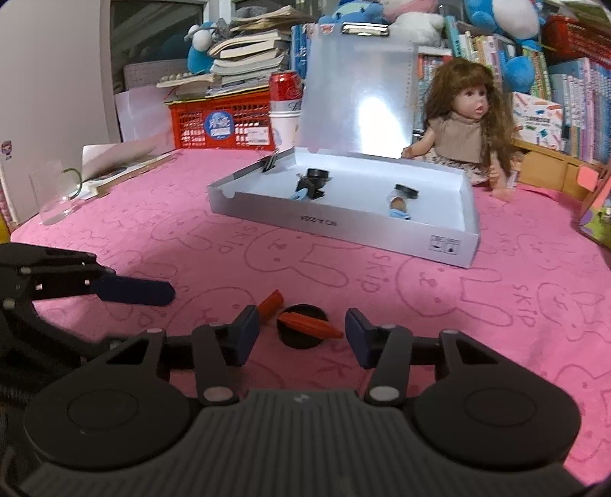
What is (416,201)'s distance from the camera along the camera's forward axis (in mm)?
357

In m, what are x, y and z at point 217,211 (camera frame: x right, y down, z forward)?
(-0.105, -0.039, 0.344)

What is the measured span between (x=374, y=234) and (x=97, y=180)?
0.601 metres

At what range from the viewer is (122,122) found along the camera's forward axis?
2.027 ft

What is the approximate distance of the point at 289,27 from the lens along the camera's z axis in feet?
1.693

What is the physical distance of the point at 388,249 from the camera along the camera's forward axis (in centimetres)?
26.0

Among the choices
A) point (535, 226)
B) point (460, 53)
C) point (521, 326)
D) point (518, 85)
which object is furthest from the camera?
point (460, 53)

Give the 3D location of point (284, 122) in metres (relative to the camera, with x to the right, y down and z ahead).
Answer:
(-0.036, -0.246, 0.544)

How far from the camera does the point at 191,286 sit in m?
0.228

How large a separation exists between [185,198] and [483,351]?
417mm

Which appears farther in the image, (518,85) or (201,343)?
(518,85)

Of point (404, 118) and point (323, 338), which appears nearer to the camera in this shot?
point (323, 338)

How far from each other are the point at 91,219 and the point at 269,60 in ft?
1.603

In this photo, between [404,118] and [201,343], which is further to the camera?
[404,118]

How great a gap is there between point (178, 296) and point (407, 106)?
500mm

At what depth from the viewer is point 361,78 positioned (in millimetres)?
496

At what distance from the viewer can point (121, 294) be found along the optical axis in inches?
6.59

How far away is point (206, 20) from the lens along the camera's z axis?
0.728m

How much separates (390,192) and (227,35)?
2.154 ft

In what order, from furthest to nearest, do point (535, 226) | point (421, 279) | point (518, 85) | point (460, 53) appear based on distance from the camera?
point (460, 53), point (518, 85), point (535, 226), point (421, 279)

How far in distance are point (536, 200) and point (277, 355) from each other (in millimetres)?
518

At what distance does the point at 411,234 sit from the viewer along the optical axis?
0.242m

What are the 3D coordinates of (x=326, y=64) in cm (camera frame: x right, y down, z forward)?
(5.1, -37.4, 51.1)
